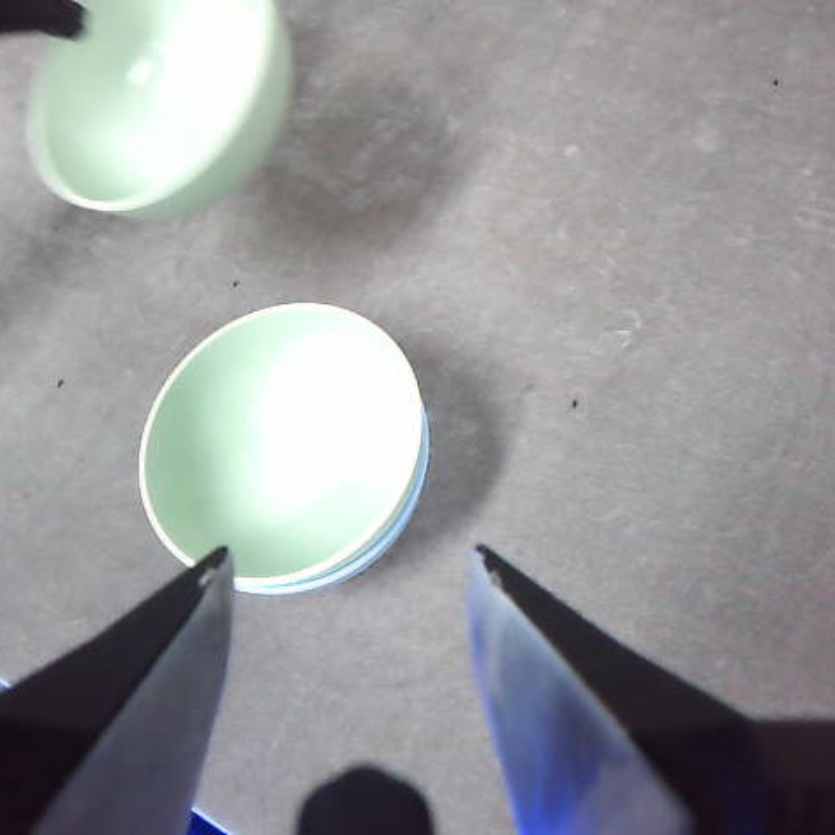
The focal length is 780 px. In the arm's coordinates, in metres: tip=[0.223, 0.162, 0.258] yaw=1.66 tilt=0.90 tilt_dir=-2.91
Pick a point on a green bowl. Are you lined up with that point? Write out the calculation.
Green bowl: at (282, 439)
Going straight down, the gripper lands at: (446, 750)
Offset right in the picture ≈ -0.076 m
Offset up in the picture ≈ 0.148 m
Picture right, in the arm's axes = (cos(yaw), sin(yaw)) = (cos(1.66), sin(1.66)) = (-0.089, 0.996)
Picture up, in the arm's axes = (-sin(yaw), cos(yaw)) = (-0.996, -0.089)
Move = offset right × picture right + offset up × picture up = -0.076 × (-0.089, 0.996) + 0.148 × (-0.996, -0.089) = (-0.141, -0.089) m
New position = tip + move = (0.223, 0.162) + (-0.141, -0.089) = (0.082, 0.073) m
Length of the move = √((-0.141)² + (-0.089)²) = 0.167 m
Lined up (within 0.02 m)? 0.167 ≥ 0.02, so no
